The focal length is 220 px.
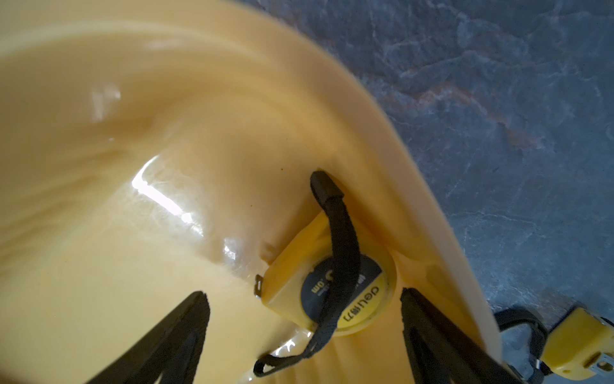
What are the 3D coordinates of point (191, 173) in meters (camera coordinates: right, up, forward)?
(-0.051, 0.006, 0.099)

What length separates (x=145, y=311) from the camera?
118mm

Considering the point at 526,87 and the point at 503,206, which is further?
the point at 503,206

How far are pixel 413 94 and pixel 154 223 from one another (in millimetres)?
139

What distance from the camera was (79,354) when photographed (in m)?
0.120

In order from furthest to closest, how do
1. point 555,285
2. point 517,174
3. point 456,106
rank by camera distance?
1. point 555,285
2. point 517,174
3. point 456,106

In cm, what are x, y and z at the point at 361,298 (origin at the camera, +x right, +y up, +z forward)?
(2.7, -4.6, 9.6)

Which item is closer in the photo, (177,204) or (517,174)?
(177,204)

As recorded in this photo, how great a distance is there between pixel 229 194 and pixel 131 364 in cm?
6.3

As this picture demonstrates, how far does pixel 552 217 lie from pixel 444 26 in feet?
0.502

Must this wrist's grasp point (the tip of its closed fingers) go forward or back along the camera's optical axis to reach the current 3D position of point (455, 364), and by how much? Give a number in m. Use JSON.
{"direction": "back", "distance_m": 0.038}

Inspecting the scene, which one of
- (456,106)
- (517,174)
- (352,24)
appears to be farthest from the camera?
(517,174)

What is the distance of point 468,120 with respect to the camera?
0.381 feet

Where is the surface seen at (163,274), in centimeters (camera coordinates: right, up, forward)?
(-7.3, -4.3, 11.2)

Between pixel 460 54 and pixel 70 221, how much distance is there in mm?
195

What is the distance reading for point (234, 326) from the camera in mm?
132

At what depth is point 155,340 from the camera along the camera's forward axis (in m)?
0.068

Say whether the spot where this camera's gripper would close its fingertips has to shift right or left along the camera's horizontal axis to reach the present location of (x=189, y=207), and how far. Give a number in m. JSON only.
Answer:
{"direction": "left", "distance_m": 0.055}

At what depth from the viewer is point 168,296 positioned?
0.117 m

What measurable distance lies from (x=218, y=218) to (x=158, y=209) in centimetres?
2.7

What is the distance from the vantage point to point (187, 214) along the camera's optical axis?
0.344 ft

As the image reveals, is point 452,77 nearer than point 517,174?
Yes

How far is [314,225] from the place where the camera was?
0.099 metres

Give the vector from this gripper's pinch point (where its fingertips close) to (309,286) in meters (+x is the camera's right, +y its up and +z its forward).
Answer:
(0.002, 0.010, -0.001)

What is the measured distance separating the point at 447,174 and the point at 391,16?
83mm

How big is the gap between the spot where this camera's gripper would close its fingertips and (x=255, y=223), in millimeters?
45

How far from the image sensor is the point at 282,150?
10.2 cm
